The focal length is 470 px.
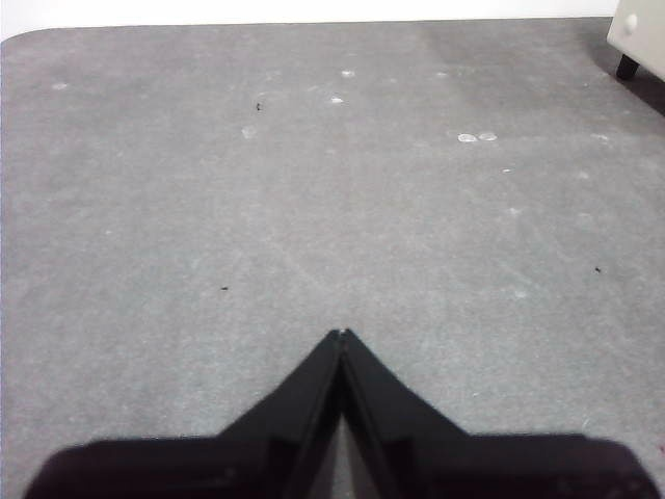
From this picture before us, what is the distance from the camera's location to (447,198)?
13.39 inches

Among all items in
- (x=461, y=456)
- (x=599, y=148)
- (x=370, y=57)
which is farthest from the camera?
(x=370, y=57)

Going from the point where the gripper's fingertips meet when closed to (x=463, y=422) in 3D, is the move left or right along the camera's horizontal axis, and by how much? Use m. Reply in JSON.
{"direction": "right", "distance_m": 0.054}

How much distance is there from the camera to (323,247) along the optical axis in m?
0.298

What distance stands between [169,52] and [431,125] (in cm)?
34.1

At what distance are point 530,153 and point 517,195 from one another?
6.6 centimetres

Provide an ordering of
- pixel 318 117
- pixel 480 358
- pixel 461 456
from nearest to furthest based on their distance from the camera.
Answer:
pixel 461 456
pixel 480 358
pixel 318 117

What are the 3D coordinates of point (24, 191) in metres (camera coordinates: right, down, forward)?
(-0.231, -0.043, 0.346)

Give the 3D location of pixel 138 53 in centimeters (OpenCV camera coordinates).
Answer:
(-23.9, -23.3, 56.3)

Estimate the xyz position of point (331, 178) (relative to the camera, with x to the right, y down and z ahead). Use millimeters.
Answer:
(-6, -55, 359)

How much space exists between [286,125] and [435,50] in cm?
25.4

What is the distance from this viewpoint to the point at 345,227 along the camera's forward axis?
1.034 ft

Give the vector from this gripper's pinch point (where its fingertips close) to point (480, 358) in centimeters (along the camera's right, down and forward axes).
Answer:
(6.9, 2.4, 11.2)

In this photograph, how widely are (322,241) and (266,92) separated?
24.4 cm

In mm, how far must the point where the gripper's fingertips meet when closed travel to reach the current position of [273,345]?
125

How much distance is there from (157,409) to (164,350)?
0.107ft

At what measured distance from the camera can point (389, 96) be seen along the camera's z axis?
473 mm

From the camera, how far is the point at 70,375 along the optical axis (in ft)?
0.751

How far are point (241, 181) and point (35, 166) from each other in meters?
0.165

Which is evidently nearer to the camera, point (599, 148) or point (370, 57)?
point (599, 148)

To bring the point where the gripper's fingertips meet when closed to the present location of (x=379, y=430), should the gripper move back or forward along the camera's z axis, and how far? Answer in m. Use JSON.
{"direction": "back", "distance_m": 0.044}

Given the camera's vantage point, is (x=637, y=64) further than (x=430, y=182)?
Yes

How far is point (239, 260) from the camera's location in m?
0.290

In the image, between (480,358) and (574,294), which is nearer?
(480,358)

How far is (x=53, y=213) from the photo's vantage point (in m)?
0.326

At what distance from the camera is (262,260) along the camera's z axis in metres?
0.290

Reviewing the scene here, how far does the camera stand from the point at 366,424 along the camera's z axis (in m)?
0.084
